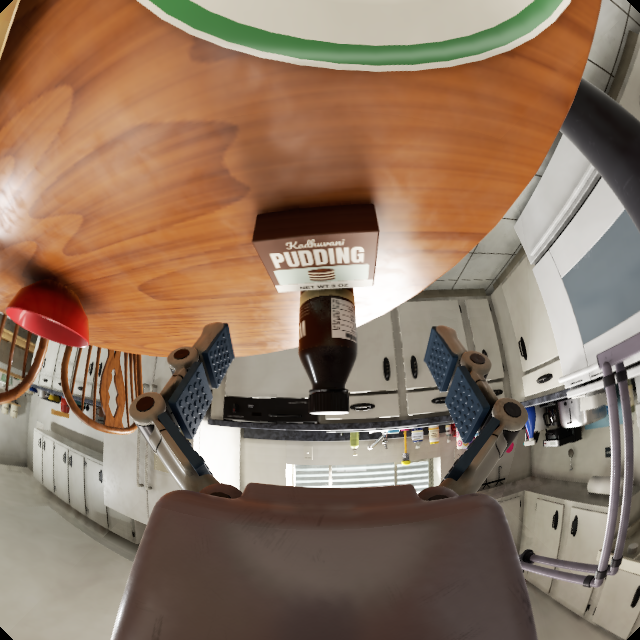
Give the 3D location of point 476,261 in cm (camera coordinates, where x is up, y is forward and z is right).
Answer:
(36.4, 144.3, 97.5)

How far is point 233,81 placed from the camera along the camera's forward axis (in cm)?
9.0

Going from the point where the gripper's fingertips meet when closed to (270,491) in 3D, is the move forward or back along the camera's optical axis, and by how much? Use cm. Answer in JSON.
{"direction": "back", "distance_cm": 9.1}

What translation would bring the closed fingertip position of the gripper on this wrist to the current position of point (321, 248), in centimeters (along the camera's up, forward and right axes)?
(6.0, 3.9, -0.4)

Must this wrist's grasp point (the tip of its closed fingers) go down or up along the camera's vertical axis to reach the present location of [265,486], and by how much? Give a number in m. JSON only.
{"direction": "down", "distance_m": 0.025}

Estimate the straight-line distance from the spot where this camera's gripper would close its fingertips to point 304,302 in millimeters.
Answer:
104

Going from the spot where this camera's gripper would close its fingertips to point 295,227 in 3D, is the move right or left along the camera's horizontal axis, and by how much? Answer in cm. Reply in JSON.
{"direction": "left", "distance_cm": 2.1}

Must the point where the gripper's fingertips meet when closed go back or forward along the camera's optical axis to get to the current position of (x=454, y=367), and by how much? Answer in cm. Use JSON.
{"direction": "back", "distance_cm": 2.9}

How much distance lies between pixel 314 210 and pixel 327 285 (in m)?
0.069

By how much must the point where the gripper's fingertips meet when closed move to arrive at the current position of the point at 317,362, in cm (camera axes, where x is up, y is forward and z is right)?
(-2.3, 7.4, -0.7)

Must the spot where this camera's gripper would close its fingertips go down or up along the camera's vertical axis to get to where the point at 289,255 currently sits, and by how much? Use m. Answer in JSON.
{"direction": "up", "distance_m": 0.057}

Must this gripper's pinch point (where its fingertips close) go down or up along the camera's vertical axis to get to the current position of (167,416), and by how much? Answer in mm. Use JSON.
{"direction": "down", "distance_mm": 21}

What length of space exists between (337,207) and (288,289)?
8.6 cm

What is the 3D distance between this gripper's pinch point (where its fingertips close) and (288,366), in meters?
1.510

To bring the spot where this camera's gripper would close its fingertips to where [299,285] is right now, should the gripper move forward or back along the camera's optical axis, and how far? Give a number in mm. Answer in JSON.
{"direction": "forward", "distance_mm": 84}

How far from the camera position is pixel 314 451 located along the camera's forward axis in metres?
1.960

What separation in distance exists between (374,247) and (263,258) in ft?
0.260

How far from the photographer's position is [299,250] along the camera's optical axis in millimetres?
180

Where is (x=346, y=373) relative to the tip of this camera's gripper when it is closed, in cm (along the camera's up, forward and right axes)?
(-3.3, 7.9, 1.7)

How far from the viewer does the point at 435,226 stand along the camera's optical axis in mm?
191
